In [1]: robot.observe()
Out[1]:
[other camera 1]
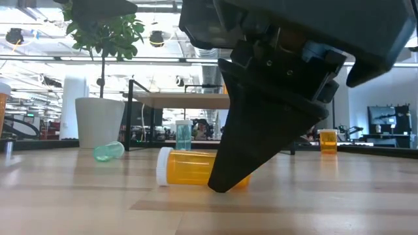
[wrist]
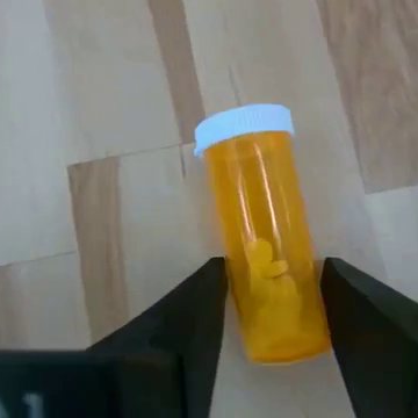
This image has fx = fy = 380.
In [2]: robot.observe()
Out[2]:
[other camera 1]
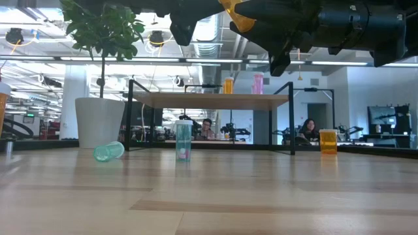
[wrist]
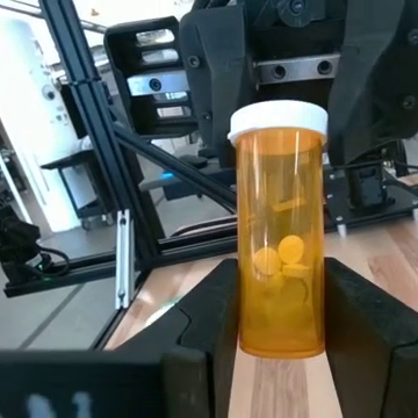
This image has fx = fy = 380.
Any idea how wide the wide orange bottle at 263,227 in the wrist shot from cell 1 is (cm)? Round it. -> Approx. 2 cm
